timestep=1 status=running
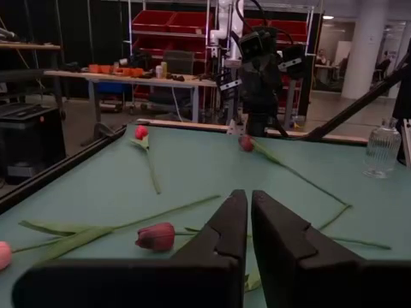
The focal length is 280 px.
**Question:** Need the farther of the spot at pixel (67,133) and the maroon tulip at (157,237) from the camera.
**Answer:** the spot at pixel (67,133)

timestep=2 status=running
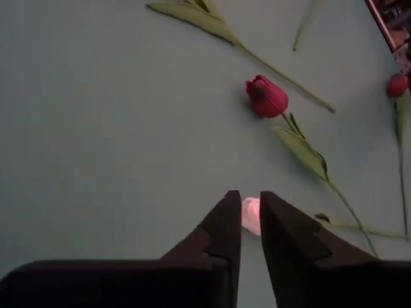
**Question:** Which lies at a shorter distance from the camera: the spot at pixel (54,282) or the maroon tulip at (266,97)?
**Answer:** the spot at pixel (54,282)

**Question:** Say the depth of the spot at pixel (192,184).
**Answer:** 0.22 m

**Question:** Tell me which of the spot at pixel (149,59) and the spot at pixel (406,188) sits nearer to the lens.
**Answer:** the spot at pixel (149,59)

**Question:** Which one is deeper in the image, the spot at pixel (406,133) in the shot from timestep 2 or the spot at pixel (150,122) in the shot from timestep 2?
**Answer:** the spot at pixel (406,133) in the shot from timestep 2

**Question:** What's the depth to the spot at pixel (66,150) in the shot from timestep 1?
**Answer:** 3.01 m

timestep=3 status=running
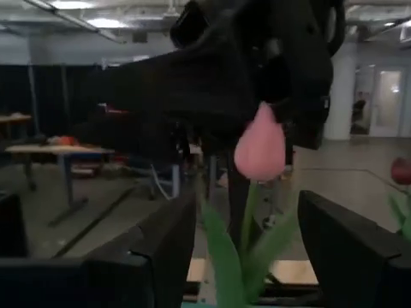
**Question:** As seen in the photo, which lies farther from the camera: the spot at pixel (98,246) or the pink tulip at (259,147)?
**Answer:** the spot at pixel (98,246)

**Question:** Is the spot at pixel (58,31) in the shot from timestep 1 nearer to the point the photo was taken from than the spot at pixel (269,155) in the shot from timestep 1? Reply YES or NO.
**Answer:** NO

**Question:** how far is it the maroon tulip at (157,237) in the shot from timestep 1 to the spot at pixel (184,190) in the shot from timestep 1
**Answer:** 0.17 m

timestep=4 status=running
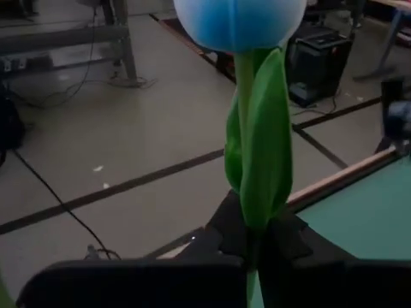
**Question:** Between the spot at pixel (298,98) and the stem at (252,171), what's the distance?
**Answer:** 2.67 m

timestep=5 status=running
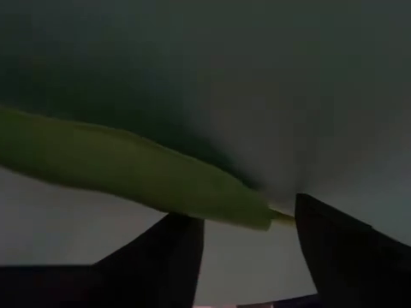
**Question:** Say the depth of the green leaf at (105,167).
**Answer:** 0.07 m

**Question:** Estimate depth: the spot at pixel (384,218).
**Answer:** 0.13 m

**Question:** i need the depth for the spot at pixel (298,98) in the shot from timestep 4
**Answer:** 2.55 m

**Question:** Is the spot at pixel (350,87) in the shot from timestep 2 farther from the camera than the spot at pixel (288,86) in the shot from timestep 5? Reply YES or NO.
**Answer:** YES

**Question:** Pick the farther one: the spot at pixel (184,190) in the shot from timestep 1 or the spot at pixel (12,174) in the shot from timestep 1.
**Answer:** the spot at pixel (12,174) in the shot from timestep 1

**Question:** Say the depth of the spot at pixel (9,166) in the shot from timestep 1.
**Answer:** 2.32 m

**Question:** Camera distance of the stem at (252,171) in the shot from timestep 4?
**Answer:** 0.08 m

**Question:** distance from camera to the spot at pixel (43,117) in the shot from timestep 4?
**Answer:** 2.37 m

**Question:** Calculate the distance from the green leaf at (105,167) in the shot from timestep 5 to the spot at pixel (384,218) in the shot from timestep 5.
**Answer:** 0.13 m

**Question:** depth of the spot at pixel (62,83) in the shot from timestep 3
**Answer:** 4.31 m

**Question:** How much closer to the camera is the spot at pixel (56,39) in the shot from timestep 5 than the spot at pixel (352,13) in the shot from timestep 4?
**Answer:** 3.68 m

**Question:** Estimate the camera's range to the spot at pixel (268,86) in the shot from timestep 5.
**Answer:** 0.08 m

